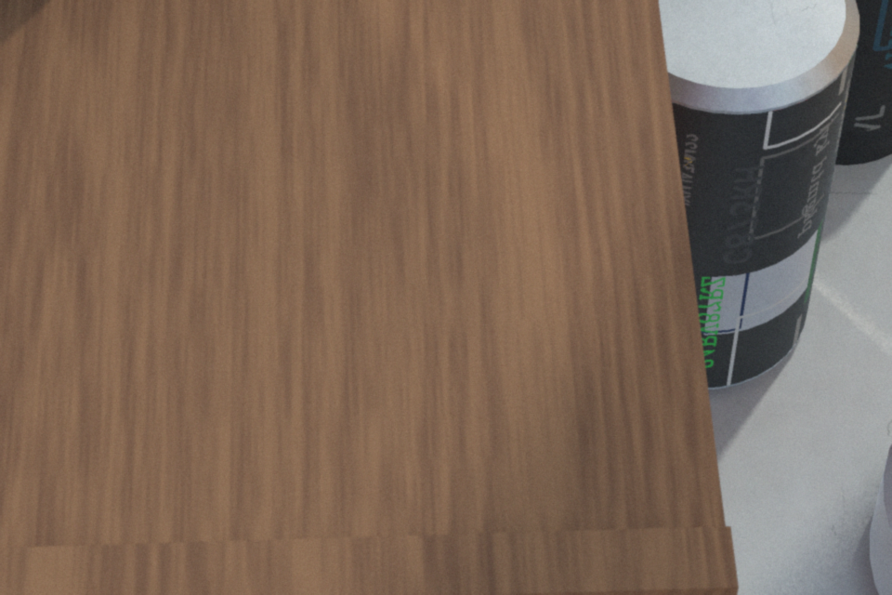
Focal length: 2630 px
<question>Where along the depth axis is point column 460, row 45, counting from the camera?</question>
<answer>345mm.</answer>
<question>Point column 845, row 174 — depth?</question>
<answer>784mm.</answer>
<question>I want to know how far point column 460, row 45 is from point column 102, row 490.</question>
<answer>82mm.</answer>
